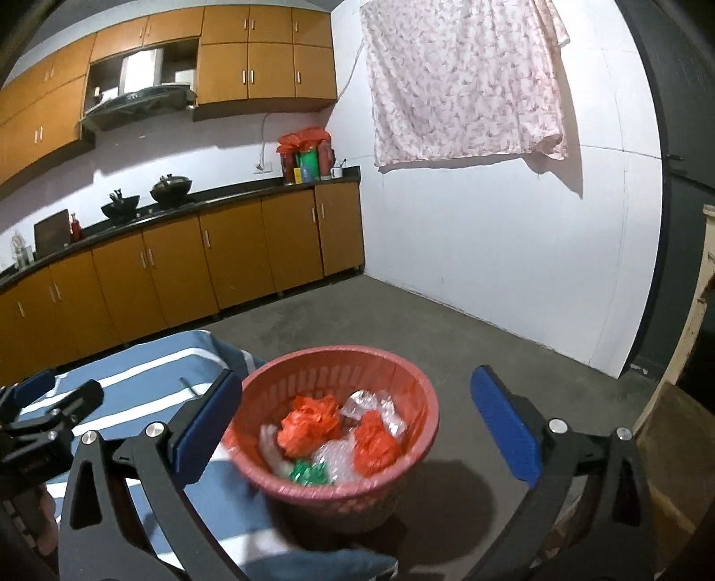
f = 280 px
**How far back from the lens is point [170, 405]? Use millimetres. No need to be exact. Return JSON.**
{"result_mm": 313}

**Measure how far point [170, 405] and point [468, 498] are from each other. Use millimetres. No need to be exact. Return JSON.**
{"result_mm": 734}

**farther from camera: point [468, 498] than point [527, 347]? Return JSON.**
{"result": false}

**What's the camera depth reading for point [434, 202]? Use millimetres. No need to be exact. Return JSON.**
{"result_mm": 1448}

**What distance separates point [446, 373] from the camera? Use millimetres. No need to be exact. Return JSON.**
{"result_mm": 1065}

**What's the distance from my viewpoint to point [154, 237]? Use millimetres. No need to be exact. Return JSON.**
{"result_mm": 1285}

**Is point [319, 345] out past 2000 mm from the camera? Return JSON.**
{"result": false}

